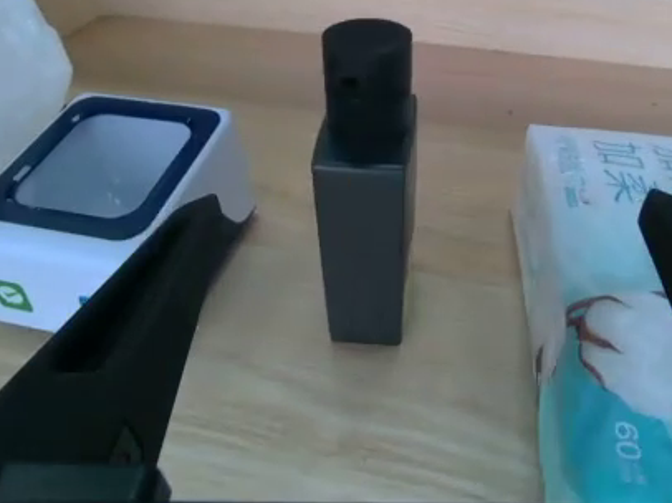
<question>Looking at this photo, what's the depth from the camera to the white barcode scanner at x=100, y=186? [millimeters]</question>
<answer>253 millimeters</answer>
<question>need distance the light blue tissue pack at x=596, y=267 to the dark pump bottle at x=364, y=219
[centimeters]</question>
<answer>8.9 centimeters</answer>
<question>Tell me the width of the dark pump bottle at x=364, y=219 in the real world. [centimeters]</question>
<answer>3.3 centimeters</answer>
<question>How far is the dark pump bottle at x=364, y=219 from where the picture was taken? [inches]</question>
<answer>7.5 inches</answer>
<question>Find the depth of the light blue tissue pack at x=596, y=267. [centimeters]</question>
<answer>20.2 centimeters</answer>
